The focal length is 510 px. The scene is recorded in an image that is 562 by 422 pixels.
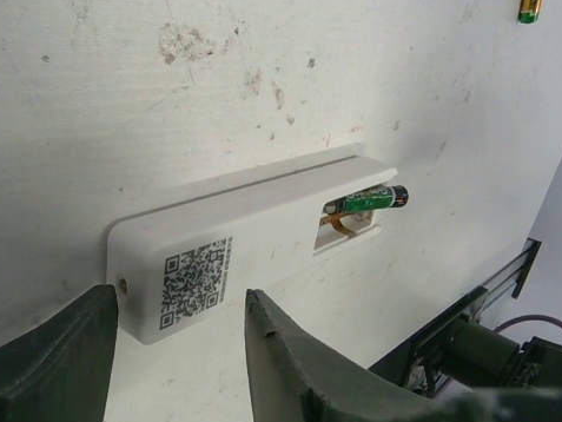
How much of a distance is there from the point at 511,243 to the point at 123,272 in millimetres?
591

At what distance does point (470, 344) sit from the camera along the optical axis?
52.8 cm

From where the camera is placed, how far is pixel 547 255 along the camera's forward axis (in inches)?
30.64

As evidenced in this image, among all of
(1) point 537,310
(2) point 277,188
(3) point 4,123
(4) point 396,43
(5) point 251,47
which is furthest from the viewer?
(1) point 537,310

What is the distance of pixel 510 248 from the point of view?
0.660 meters

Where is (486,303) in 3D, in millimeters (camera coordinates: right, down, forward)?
(250, 116, 676)

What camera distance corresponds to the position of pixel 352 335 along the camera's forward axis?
0.350m

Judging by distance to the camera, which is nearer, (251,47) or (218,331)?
(251,47)

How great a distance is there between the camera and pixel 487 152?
0.426 metres

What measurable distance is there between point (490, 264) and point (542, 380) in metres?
0.150

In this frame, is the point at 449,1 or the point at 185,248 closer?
the point at 185,248

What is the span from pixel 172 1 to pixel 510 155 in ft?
1.360

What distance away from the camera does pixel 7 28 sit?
0.347 feet

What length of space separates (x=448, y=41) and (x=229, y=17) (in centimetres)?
17.2

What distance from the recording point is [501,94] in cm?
40.1

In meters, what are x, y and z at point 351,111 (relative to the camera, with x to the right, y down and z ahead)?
(0.030, -0.044, 0.239)

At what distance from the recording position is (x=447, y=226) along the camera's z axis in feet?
1.383

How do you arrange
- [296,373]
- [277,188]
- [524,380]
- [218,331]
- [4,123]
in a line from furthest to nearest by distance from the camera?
[524,380]
[218,331]
[277,188]
[4,123]
[296,373]

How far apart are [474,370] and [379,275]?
0.241 metres

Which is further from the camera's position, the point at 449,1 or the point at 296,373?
the point at 449,1

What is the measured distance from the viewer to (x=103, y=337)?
0.118 meters

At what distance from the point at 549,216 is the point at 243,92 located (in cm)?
70.2

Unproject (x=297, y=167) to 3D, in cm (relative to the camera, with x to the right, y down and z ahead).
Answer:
(0.6, -1.8, 22.0)
